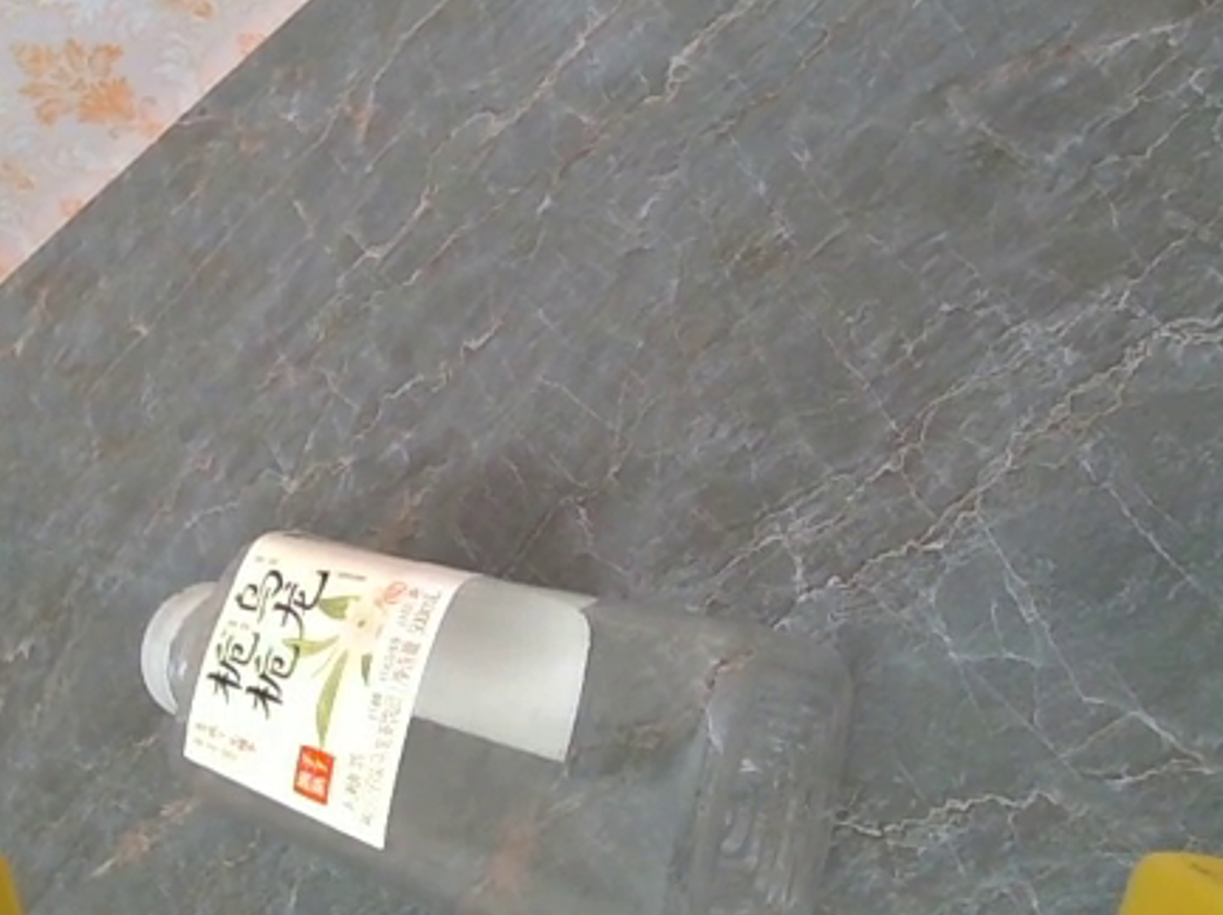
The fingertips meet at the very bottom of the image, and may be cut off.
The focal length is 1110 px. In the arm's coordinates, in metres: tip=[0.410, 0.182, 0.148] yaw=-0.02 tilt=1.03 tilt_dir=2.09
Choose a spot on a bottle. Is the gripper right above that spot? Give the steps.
Bottle: at (600, 778)
Going straight down, the gripper lands at: (1064, 913)
Gap right in the picture ~ -0.059 m
Gap up in the picture ~ 0.022 m
Picture right, in the arm's axes = (cos(yaw), sin(yaw)) = (cos(-0.02), sin(-0.02)) = (1.000, -0.020)
Picture up, in the arm's axes = (-sin(yaw), cos(yaw)) = (0.020, 1.000)
Move = gap right * picture right + gap up * picture up = -0.059 * (1.000, -0.020) + 0.022 * (0.020, 1.000) = (-0.059, 0.023) m
New position = tip + move = (0.410, 0.182) + (-0.059, 0.023) = (0.351, 0.205) m
Length of the move = sqrt((-0.059)**2 + 0.023**2) = 0.063 m
Lined up (within 0.02 m)? 0.063 >= 0.02, so no
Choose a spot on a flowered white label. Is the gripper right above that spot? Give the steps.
Flowered white label: at (323, 631)
Going straight down, the gripper lands at: (1064, 913)
Gap right in the picture ~ -0.135 m
Gap up in the picture ~ 0.060 m
Picture right, in the arm's axes = (cos(yaw), sin(yaw)) = (cos(-0.02), sin(-0.02)) = (1.000, -0.020)
Picture up, in the arm's axes = (-sin(yaw), cos(yaw)) = (0.020, 1.000)
Move = gap right * picture right + gap up * picture up = -0.135 * (1.000, -0.020) + 0.060 * (0.020, 1.000) = (-0.134, 0.063) m
New position = tip + move = (0.410, 0.182) + (-0.134, 0.063) = (0.276, 0.245) m
Length of the move = sqrt((-0.134)**2 + 0.063**2) = 0.148 m
Lined up (within 0.02 m)? 0.148 >= 0.02, so no
